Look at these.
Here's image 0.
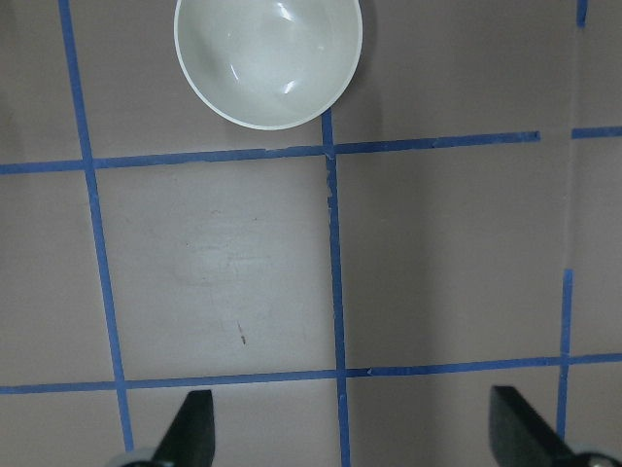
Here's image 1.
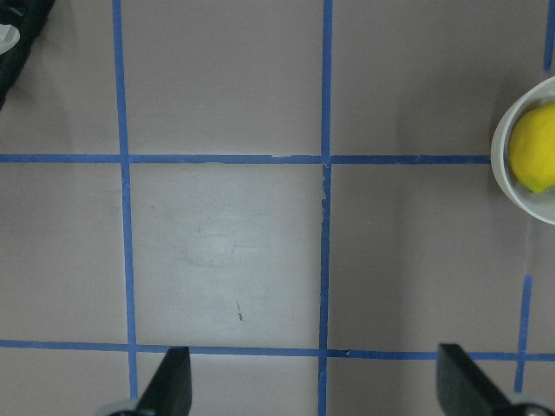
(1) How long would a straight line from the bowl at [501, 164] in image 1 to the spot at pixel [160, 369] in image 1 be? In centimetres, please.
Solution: The distance of the bowl at [501, 164] in image 1 from the spot at pixel [160, 369] in image 1 is about 39.0cm.
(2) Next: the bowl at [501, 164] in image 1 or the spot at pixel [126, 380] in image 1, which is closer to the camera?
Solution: Out of the bowl at [501, 164] in image 1 and the spot at pixel [126, 380] in image 1, closest to the camera is the bowl at [501, 164] in image 1.
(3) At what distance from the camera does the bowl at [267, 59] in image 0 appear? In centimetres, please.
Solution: Relative to the camera, the bowl at [267, 59] in image 0 sits at a depth of 42.4cm.
